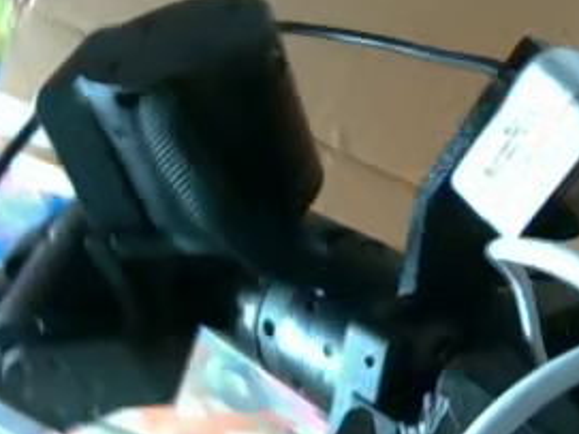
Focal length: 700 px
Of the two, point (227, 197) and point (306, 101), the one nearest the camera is point (227, 197).
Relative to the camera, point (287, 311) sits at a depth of 0.211 meters.
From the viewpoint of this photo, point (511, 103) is 0.151 meters away.
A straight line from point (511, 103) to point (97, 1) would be 0.809 meters long.
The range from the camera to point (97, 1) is 0.873 meters.
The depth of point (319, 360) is 0.198 meters.
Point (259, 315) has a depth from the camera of 0.220 meters.
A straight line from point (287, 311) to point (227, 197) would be 0.040 meters long.
